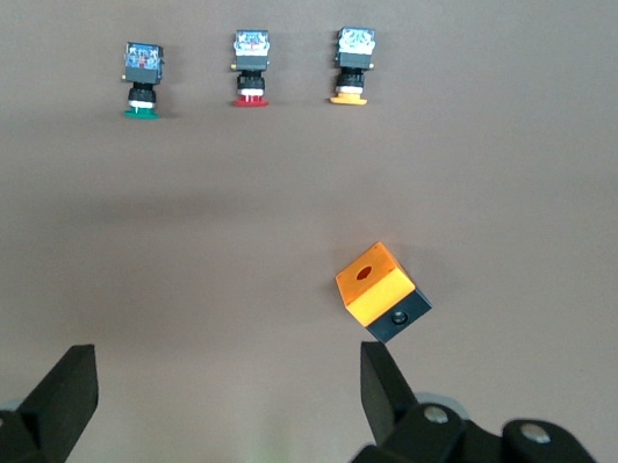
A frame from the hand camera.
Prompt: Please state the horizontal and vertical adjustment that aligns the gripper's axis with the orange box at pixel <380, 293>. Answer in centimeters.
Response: Go 14.5 centimeters right and 9.0 centimeters down.

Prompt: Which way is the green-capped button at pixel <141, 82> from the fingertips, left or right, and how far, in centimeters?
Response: My estimate is 11.0 centimeters left.

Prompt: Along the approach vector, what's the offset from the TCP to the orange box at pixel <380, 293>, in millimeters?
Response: It's 308 millimeters.

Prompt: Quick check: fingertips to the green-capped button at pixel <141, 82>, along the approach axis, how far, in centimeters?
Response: Looks like 32.8 centimeters.

